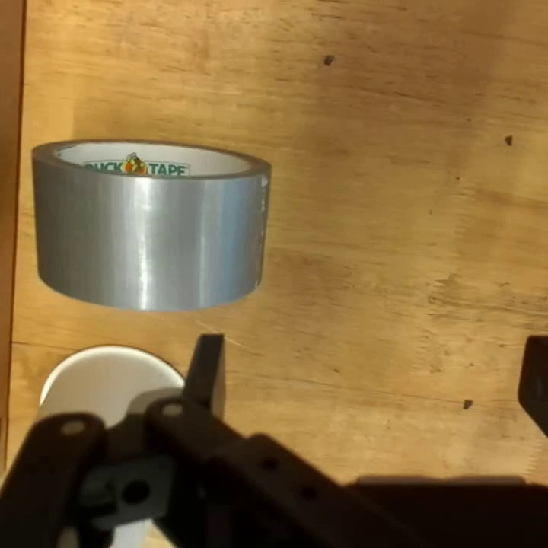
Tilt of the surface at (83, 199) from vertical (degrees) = 71
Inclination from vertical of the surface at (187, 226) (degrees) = 66
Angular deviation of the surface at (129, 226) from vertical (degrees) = 87
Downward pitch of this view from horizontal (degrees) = 69
